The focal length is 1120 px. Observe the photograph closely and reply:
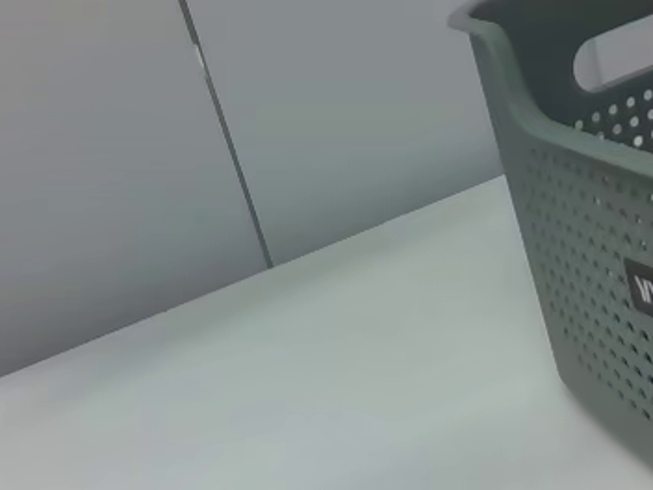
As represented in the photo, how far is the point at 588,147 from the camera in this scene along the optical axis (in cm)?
42.3

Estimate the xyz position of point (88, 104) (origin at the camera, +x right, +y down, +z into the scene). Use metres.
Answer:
(-0.180, -0.106, 0.856)

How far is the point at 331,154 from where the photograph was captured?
2.992ft

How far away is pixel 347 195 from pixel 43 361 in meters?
0.28

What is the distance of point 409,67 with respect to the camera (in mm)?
902

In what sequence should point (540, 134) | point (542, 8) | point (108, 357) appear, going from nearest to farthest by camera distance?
point (540, 134) < point (542, 8) < point (108, 357)

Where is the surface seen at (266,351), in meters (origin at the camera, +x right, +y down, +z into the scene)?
(-0.040, 0.070, 0.736)

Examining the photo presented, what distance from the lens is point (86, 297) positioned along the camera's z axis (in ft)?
2.98

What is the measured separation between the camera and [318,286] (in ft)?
2.66

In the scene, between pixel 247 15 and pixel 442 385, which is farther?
pixel 247 15

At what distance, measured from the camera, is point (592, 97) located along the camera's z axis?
576mm

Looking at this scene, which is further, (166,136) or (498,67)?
(166,136)

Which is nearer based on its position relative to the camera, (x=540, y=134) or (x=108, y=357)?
(x=540, y=134)

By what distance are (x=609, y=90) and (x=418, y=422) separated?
0.644 ft

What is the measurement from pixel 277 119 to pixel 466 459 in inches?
16.28

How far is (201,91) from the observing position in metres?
0.87

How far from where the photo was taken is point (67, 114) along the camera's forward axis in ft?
2.81

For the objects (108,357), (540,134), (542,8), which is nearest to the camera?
(540,134)

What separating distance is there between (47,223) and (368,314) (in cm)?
29.0

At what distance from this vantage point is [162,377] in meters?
0.75

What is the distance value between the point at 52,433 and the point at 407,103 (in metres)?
0.39

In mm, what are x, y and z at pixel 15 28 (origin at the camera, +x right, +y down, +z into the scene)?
(-226, -156, 826)

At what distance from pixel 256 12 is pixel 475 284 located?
28.1 centimetres
